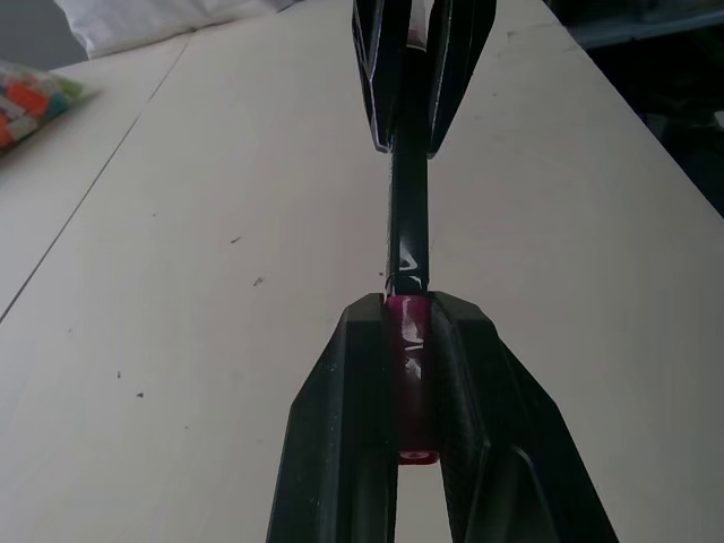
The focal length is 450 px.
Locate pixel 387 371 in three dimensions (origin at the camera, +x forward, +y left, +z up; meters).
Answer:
(0.069, -0.004, -0.015)

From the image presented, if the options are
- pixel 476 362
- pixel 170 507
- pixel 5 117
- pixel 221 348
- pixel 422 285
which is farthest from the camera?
pixel 5 117

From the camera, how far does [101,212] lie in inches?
12.27

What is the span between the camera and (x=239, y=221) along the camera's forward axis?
0.870ft

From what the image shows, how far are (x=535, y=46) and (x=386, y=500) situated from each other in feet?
1.215

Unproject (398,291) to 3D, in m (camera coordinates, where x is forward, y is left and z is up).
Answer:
(0.096, -0.008, -0.004)

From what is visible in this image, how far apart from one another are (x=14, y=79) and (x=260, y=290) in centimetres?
38.7

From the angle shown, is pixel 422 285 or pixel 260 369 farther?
pixel 260 369

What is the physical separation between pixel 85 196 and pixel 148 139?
73 millimetres

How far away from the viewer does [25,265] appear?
0.285 m

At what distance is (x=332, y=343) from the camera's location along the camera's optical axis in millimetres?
78

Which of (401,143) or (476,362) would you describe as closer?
(476,362)

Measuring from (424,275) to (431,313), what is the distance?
0.038 feet

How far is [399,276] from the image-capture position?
0.098 metres

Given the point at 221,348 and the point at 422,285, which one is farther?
the point at 221,348

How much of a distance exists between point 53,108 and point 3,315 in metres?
0.289

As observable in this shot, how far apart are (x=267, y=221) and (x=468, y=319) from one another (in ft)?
0.656

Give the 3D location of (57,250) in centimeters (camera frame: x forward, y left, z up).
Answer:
(29.0, 20.1, 1.5)

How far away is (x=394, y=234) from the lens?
10.2cm

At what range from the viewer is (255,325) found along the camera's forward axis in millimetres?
208

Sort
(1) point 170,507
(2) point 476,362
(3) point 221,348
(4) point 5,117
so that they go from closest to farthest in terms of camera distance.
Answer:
(2) point 476,362
(1) point 170,507
(3) point 221,348
(4) point 5,117

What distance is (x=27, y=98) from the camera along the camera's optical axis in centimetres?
42.0

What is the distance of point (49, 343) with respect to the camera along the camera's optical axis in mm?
229
